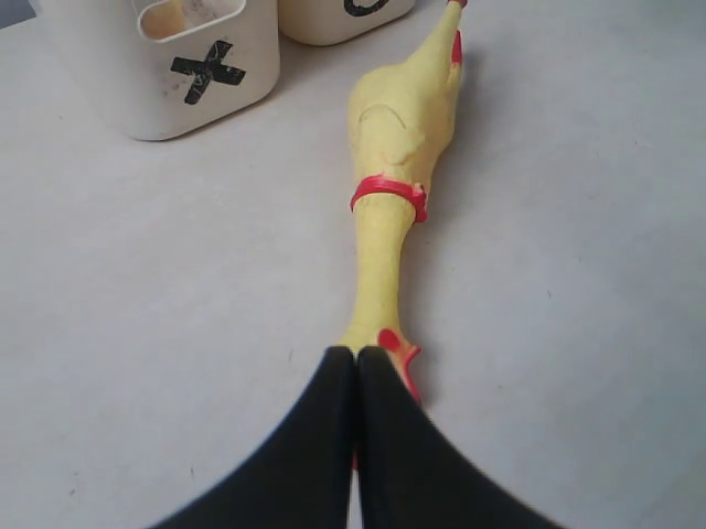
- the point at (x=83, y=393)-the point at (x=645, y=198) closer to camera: point at (x=83, y=393)
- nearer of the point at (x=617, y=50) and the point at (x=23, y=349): point at (x=23, y=349)
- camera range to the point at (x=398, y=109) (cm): 35.4
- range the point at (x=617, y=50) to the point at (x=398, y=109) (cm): 30.6
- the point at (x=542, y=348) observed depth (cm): 34.3
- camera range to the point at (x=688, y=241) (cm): 39.5
